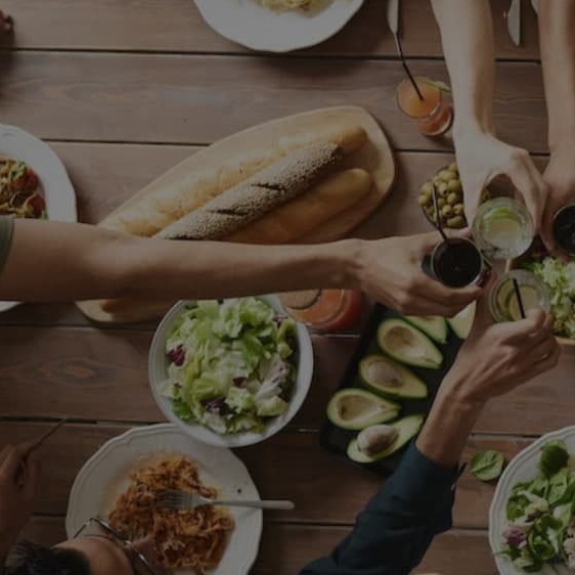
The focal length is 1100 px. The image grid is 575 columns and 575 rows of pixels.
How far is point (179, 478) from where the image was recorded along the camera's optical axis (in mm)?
2204

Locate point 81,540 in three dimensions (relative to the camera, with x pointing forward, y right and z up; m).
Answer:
(2.05, -0.37, -0.46)

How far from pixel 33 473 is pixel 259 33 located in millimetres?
995

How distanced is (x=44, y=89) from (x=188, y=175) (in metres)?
0.38

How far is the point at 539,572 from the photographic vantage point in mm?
2091

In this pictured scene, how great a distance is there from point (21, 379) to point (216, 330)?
44 cm

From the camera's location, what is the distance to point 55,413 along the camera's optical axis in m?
2.29

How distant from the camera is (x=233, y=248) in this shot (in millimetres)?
1997

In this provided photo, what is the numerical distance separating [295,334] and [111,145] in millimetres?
572

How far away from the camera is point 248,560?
7.09 feet

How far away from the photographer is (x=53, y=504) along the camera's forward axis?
228 cm

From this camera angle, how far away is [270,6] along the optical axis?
2250mm

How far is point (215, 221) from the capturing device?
2140 millimetres

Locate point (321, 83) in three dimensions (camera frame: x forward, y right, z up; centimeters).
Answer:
(227, 7, 43)

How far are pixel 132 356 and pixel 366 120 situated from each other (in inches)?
26.8

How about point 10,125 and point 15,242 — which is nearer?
point 15,242

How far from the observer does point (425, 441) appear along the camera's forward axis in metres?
1.90

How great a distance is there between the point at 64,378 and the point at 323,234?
0.61 metres

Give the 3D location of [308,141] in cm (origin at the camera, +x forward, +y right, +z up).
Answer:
(219, 4, 29)
